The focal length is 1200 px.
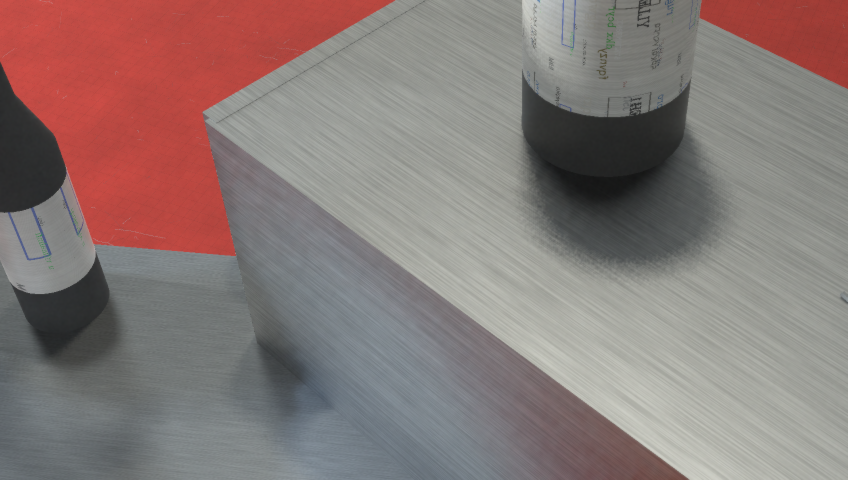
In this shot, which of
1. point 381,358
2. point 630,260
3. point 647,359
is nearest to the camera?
point 647,359

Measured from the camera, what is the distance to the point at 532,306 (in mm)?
565

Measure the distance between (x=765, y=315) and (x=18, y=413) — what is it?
1.590ft

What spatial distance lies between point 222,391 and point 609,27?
0.371m

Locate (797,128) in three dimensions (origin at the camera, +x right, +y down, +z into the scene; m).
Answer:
(0.200, -0.060, 0.644)

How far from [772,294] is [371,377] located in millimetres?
239

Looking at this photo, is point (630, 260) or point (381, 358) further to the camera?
point (381, 358)

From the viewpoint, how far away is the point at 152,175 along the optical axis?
0.942 metres

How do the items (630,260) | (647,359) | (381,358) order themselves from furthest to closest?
(381,358)
(630,260)
(647,359)

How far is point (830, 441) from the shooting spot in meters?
0.503

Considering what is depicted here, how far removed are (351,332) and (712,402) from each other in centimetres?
23.0

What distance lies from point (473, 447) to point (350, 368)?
0.106m

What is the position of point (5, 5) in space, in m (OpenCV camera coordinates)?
(-0.390, -0.219, 1.122)

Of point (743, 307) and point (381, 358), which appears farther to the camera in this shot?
point (381, 358)

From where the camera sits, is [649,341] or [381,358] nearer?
[649,341]

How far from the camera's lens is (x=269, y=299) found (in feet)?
2.461

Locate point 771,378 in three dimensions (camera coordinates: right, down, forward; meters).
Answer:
(0.152, 0.061, 0.528)

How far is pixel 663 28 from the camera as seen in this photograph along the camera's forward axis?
1.853 feet

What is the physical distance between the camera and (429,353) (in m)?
0.617

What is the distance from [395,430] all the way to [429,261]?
6.23 inches

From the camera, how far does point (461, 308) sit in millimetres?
566

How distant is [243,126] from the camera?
670mm

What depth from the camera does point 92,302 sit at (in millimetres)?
827
